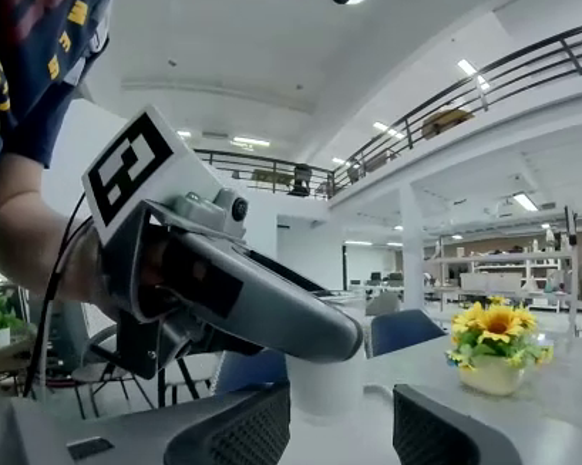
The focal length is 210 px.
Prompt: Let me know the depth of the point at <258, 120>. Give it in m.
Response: 5.83 meters

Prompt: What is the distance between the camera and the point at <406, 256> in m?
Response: 2.82 meters

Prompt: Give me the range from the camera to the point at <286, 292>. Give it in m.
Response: 0.11 meters

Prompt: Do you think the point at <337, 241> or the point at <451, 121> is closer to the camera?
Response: the point at <451, 121>

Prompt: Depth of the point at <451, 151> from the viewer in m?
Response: 2.25 meters

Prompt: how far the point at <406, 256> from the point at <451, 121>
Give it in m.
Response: 2.18 meters

